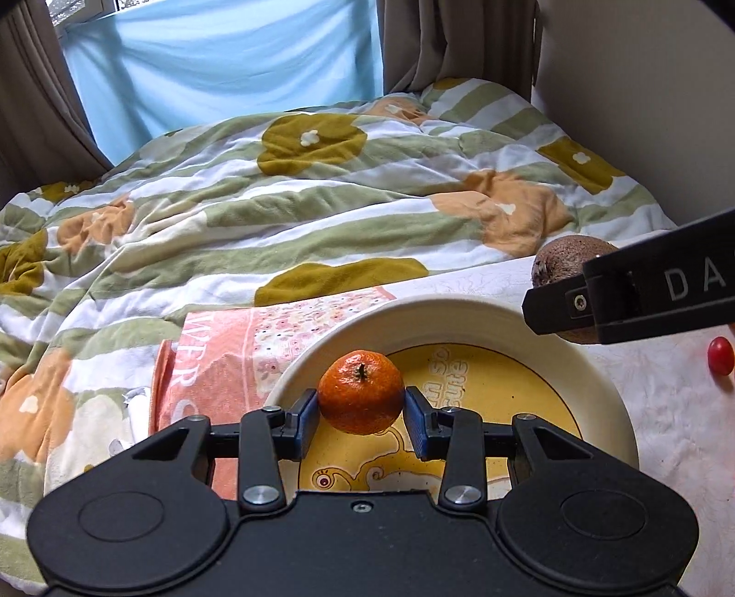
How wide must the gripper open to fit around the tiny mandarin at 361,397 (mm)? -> 36 mm
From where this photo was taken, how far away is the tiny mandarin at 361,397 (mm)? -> 133 mm
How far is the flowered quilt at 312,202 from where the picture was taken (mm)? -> 617 mm
